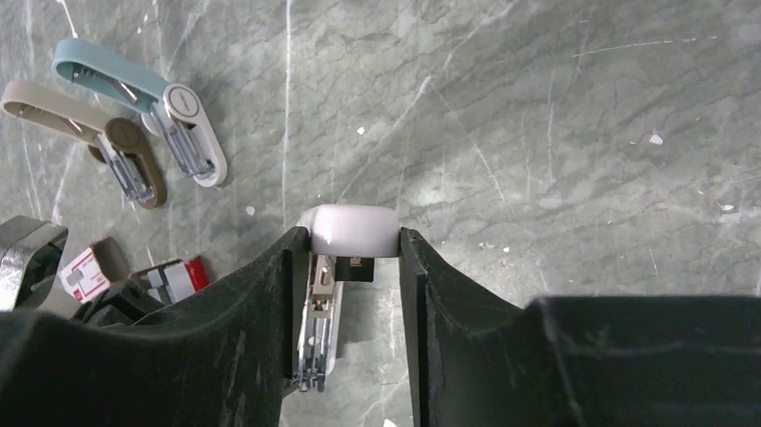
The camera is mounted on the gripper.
Q1. What side-to-side motion aligns the claw with the stapler located at (93, 67)?
[A] right by 14.3 cm
[B] left by 14.3 cm
A1. B

Q2. how far ahead along the gripper direction is the stapler located at (93, 67)
[A] 17.7 cm
[B] 11.4 cm
A2. B

